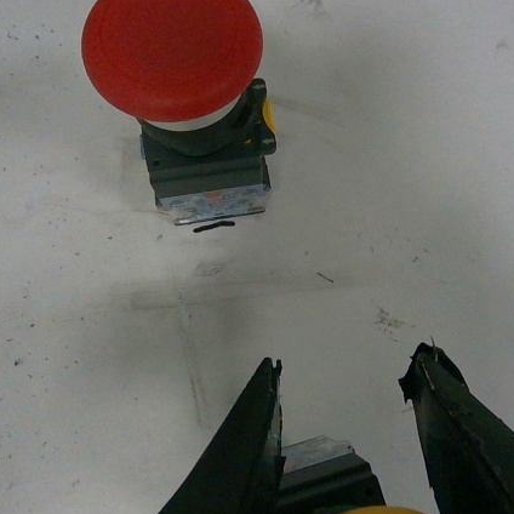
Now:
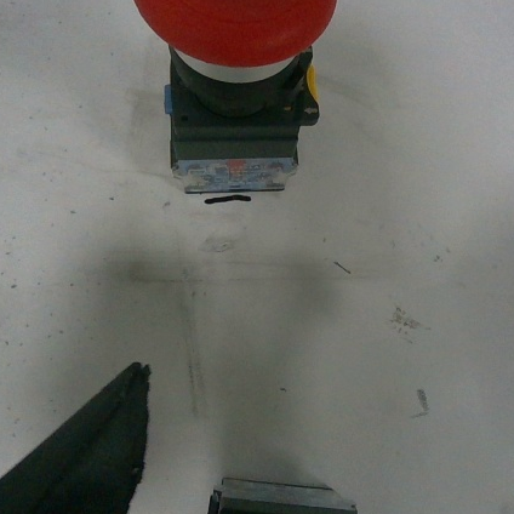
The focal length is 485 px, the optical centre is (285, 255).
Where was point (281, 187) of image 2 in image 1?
[262, 209]
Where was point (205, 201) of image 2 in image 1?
[194, 231]
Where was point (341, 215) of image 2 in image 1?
[320, 228]
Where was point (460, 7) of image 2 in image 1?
[419, 17]
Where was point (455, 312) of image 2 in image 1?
[437, 308]
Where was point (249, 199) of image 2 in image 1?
[233, 224]
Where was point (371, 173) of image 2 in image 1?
[346, 186]
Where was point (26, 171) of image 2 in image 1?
[34, 222]
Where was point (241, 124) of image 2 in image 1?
[206, 162]
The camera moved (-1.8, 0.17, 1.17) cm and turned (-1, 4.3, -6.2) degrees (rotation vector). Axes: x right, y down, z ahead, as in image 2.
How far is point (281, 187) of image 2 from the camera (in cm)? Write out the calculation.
Same point in image 1: (262, 209)
Lens distortion: small
With the camera's turn undone = (262, 209) rotated by (1, -4.3, 6.2) degrees = (231, 196)
Disparity in x = 231 - 281 = -50 px
Pixels from centre = 231 - 285 = -54 px
Depth = (focal length * move right - pixels from centre * move ahead) / disparity = (485 * (-1.8) - (-54) * 1.17) / (-50) = (-873 - (-63.18)) / (-50) = -809.82 / (-50) = 16.2 cm
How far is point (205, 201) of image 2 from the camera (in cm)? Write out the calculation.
Same point in image 1: (194, 231)
Lens distortion: small
With the camera's turn undone = (194, 231) rotated by (1, -4.3, 6.2) degrees = (159, 210)
Disparity in x = 159 - 205 = -46 px
Pixels from centre = 159 - 285 = -126 px
Depth = (focal length * move right - pixels from centre * move ahead) / disparity = (485 * (-1.8) - (-126) * 1.17) / (-46) = (-873 - (-147.42)) / (-46) = -725.58 / (-46) = 15.8 cm
